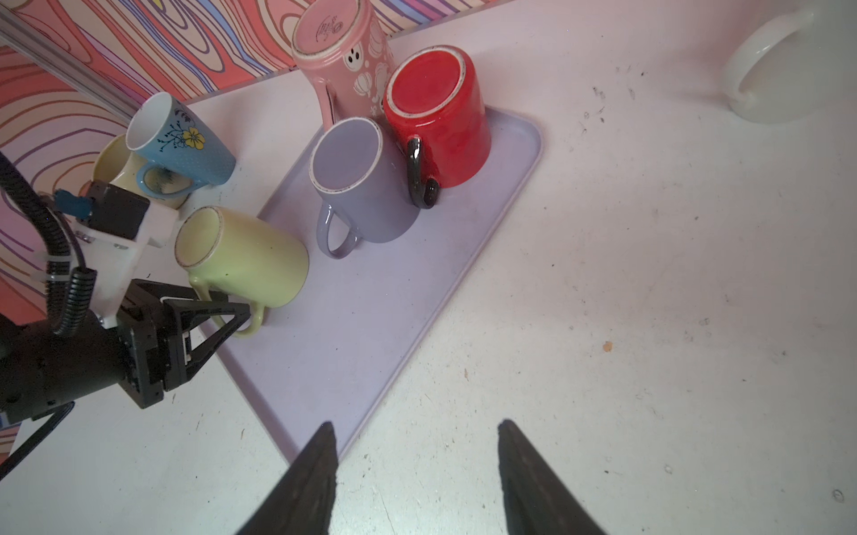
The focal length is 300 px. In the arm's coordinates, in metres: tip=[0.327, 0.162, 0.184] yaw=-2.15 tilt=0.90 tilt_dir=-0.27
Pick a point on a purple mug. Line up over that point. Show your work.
Purple mug: pixel (358, 168)
Spot straight below the gripper: (482, 408)
Gap right in the image: about -0.074 m
Gap up in the image: about 0.175 m
Image right, in the arm's axes = (cos(yaw), sin(yaw)) = (cos(-2.15), sin(-2.15)) = (-0.547, -0.837)
Image up, in the arm's axes = (-sin(yaw), cos(yaw)) = (0.837, -0.547)
Move = gap right * image right + gap up * image up = -0.074 * (-0.547, -0.837) + 0.175 * (0.837, -0.547) = (0.187, -0.034) m
New position = tip + move = (0.327, 0.162) + (0.187, -0.034) = (0.514, 0.128) m
Distance to move = sqrt(0.187^2 + (-0.034)^2) = 0.190 m
Lined up before the move (within 0.02 m)? 0.190 >= 0.02, so no
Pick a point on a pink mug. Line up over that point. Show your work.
Pink mug: pixel (340, 51)
Spot straight below the gripper: (482, 408)
Gap right in the image: about -0.078 m
Gap up in the image: about 0.268 m
Image right, in the arm's axes = (cos(yaw), sin(yaw)) = (cos(-2.15), sin(-2.15)) = (-0.547, -0.837)
Image up, in the arm's axes = (-sin(yaw), cos(yaw)) = (0.837, -0.547)
Move = gap right * image right + gap up * image up = -0.078 * (-0.547, -0.837) + 0.268 * (0.837, -0.547) = (0.267, -0.081) m
New position = tip + move = (0.327, 0.162) + (0.267, -0.081) = (0.594, 0.081) m
Distance to move = sqrt(0.267^2 + (-0.081)^2) = 0.279 m
Lined up before the move (within 0.02 m)? 0.279 >= 0.02, so no
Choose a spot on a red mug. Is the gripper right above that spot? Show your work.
Red mug: pixel (433, 97)
Spot straight below the gripper: (482, 408)
Gap right in the image: about -0.007 m
Gap up in the image: about 0.220 m
Image right, in the arm's axes = (cos(yaw), sin(yaw)) = (cos(-2.15), sin(-2.15)) = (-0.547, -0.837)
Image up, in the arm's axes = (-sin(yaw), cos(yaw)) = (0.837, -0.547)
Move = gap right * image right + gap up * image up = -0.007 * (-0.547, -0.837) + 0.220 * (0.837, -0.547) = (0.188, -0.114) m
New position = tip + move = (0.327, 0.162) + (0.188, -0.114) = (0.515, 0.048) m
Distance to move = sqrt(0.188^2 + (-0.114)^2) = 0.220 m
Lined up (within 0.02 m)? 0.220 >= 0.02, so no
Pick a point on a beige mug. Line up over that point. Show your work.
Beige mug: pixel (239, 257)
Spot straight below the gripper: (482, 408)
Gap right in the image: about -0.200 m
Gap up in the image: about 0.121 m
Image right, in the arm's axes = (cos(yaw), sin(yaw)) = (cos(-2.15), sin(-2.15)) = (-0.547, -0.837)
Image up, in the arm's axes = (-sin(yaw), cos(yaw)) = (0.837, -0.547)
Move = gap right * image right + gap up * image up = -0.200 * (-0.547, -0.837) + 0.121 * (0.837, -0.547) = (0.211, 0.101) m
New position = tip + move = (0.327, 0.162) + (0.211, 0.101) = (0.538, 0.263) m
Distance to move = sqrt(0.211^2 + 0.101^2) = 0.234 m
Lined up before the move (within 0.02 m)? 0.234 >= 0.02, so no
